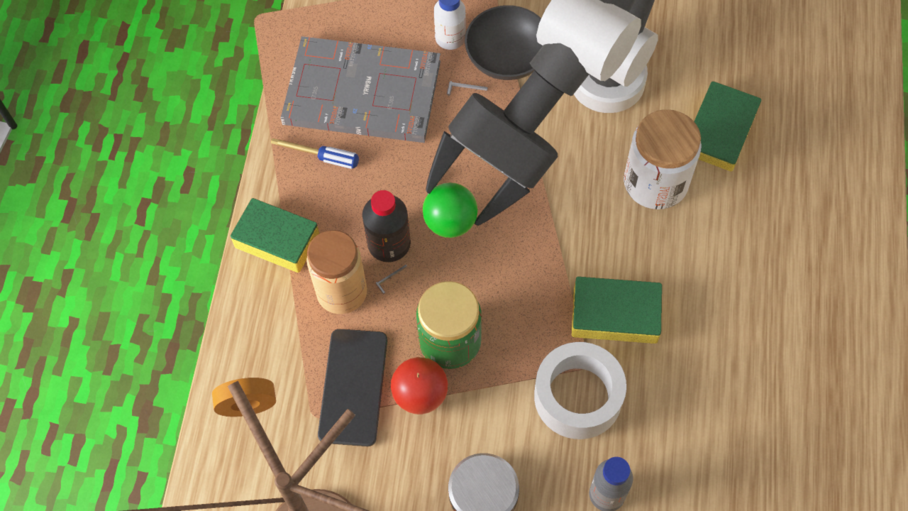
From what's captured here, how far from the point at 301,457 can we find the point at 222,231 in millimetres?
1175

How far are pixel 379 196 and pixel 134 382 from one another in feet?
3.717

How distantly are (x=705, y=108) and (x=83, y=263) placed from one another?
145.9 centimetres

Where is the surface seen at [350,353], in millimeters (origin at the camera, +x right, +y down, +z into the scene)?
(-133, 126, 1538)

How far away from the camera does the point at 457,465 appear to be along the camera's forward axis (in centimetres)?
145.1

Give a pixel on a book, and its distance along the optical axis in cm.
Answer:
(362, 89), 169.8 cm

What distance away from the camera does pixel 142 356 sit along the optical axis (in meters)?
2.462

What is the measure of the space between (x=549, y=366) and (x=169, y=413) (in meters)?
1.167

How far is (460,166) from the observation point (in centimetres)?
166.3

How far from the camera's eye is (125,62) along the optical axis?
9.109 feet

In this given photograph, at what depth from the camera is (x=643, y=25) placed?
1589mm

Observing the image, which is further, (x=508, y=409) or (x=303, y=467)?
(x=508, y=409)

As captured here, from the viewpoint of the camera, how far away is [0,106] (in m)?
2.619

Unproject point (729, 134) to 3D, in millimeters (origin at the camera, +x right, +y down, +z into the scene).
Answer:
(379, -166, 1651)

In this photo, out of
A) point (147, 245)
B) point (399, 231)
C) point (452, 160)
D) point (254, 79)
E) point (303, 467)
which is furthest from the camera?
point (254, 79)

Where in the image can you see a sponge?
(725, 124)

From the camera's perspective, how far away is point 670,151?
5.016 ft

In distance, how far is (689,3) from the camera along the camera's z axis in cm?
177.9
